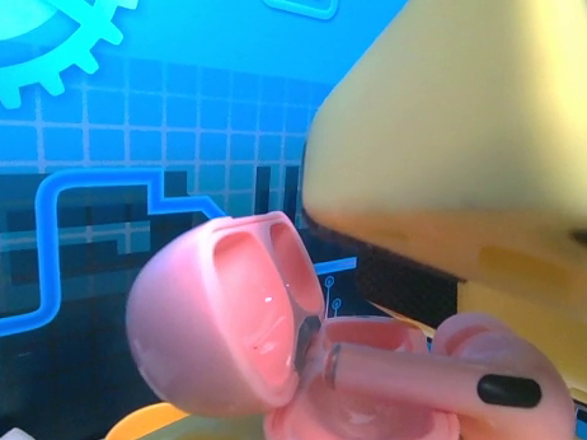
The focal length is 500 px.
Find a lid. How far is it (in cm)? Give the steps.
Position in the image: (221, 321)
Edges: (214, 220), (234, 414)
Apparent size = sqrt((234 - 214)**2 + (414 - 220)**2) = 195 px
Real size ~ 2.3 cm
Distance = focal length * real size / apparent size = 500 * 2.3 / 195 = 5.9 cm
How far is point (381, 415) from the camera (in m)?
0.06
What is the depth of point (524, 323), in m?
0.09
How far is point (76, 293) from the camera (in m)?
0.49
